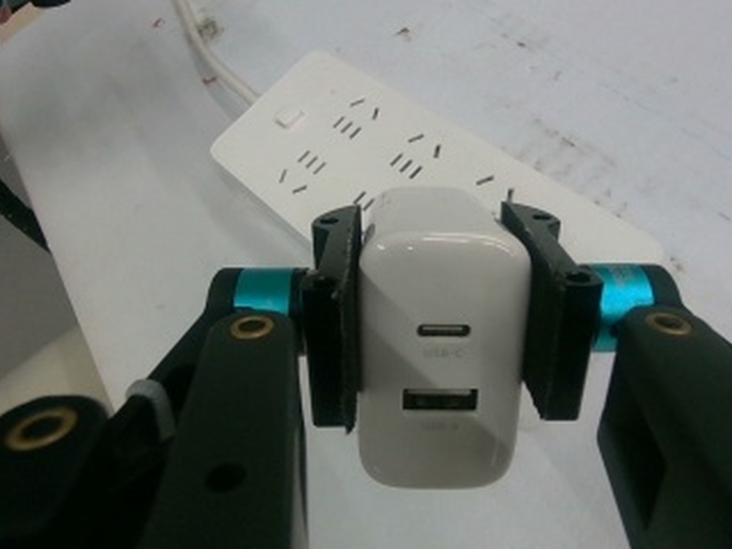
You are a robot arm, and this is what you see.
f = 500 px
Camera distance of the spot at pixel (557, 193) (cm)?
20.0 cm.
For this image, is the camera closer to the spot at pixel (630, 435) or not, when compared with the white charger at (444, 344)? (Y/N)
Y.
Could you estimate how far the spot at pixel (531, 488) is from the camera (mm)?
185 mm.
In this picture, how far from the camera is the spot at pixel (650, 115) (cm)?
23.5 cm.
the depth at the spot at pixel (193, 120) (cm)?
33.5 cm.
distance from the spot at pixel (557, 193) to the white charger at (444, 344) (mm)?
132 mm.
